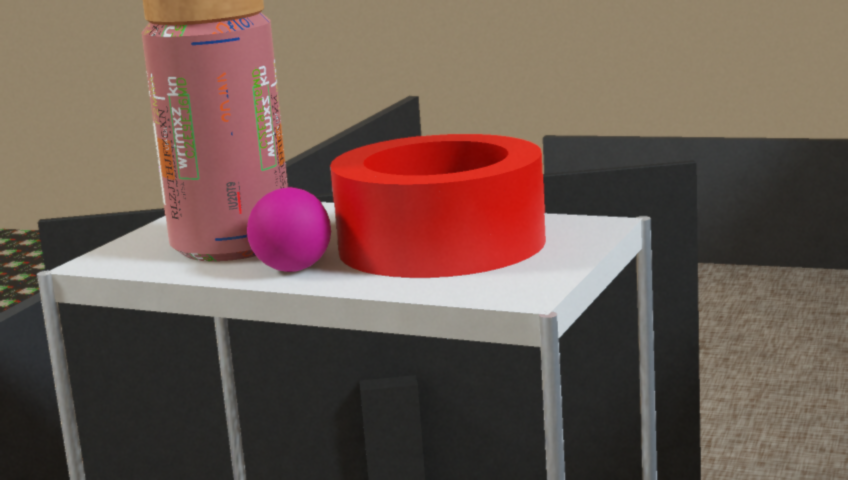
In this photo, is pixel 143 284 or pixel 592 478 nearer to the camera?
pixel 143 284

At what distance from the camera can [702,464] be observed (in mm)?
1717

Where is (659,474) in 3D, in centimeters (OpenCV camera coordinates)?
(23.8, 23.7, 137.7)

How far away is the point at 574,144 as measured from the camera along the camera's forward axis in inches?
98.74

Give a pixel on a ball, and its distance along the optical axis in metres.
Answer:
(289, 229), 0.673 metres

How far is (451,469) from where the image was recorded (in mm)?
1356

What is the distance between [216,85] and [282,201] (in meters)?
0.07

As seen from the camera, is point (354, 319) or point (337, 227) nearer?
point (354, 319)

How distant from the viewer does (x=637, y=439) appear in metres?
1.36

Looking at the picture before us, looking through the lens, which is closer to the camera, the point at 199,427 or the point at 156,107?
the point at 156,107

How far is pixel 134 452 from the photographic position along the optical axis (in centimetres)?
132.3

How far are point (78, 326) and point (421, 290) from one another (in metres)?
0.71

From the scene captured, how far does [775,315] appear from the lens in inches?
86.72

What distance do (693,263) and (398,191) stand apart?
28.01 inches

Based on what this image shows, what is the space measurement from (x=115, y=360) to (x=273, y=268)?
25.56 inches

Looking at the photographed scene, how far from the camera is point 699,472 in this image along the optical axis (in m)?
1.38

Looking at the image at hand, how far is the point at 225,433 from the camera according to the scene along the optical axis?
1.33 meters

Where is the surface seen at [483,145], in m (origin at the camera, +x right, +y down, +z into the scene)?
(0.032, -0.051, 0.736)
